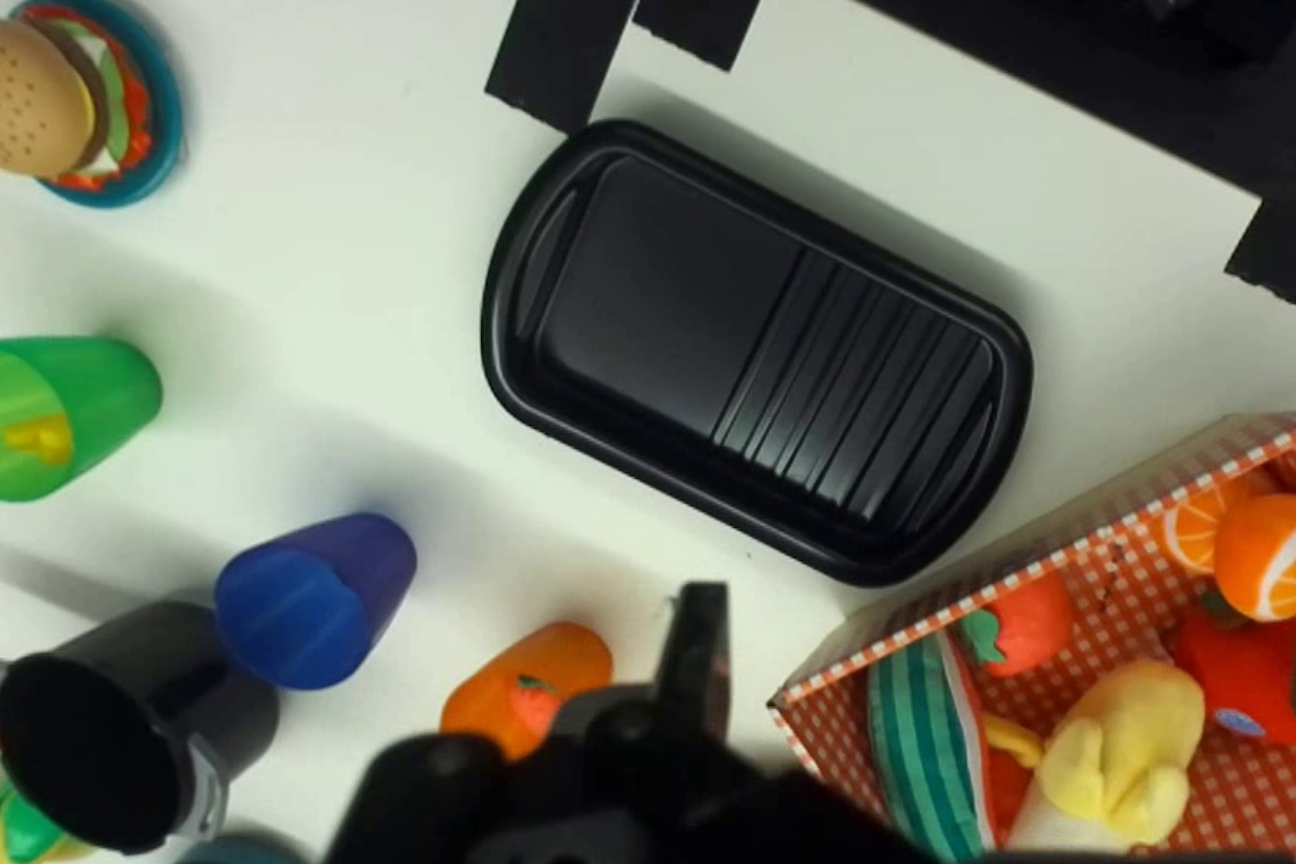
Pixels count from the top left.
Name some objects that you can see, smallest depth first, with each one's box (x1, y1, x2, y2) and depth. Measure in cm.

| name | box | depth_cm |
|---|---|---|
| blue plastic cup | [214, 514, 416, 690] | 51.6 |
| black plastic tray | [482, 122, 1032, 586] | 51.8 |
| orange plastic cup | [441, 621, 613, 761] | 53.1 |

